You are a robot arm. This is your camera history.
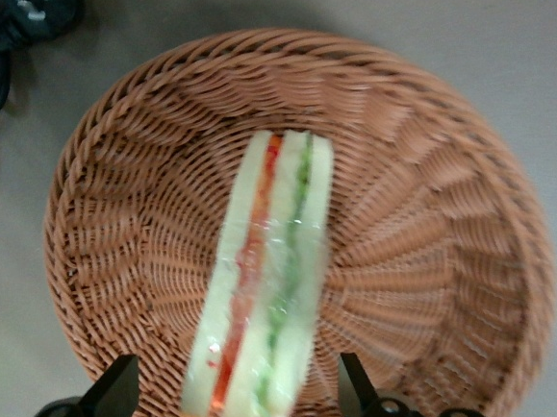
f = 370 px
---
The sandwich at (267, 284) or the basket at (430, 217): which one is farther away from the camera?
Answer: I'd go with the basket.
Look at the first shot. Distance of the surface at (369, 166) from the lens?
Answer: The depth is 21.8 cm.
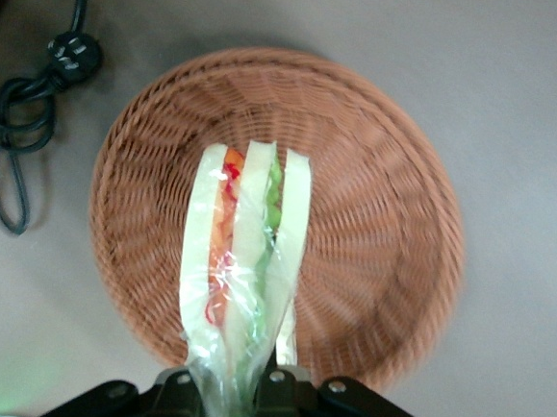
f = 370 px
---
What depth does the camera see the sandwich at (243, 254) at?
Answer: 16.5 cm from the camera.
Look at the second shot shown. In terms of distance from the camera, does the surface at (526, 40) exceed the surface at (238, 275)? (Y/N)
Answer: Y
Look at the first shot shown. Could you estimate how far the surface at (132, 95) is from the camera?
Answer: Looks like 18.9 cm.
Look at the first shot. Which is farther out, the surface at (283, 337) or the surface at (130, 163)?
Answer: That would be the surface at (130, 163).
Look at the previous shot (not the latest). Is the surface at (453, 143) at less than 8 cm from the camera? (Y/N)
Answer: N
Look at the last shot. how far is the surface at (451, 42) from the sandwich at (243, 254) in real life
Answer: 21.9 cm
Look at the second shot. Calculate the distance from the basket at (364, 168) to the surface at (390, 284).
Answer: Roughly 9.8 cm.
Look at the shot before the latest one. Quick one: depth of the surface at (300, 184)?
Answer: The camera is 19.2 cm from the surface at (300, 184).
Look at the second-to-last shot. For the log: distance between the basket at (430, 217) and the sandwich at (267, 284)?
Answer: About 10.8 cm, straight-line.
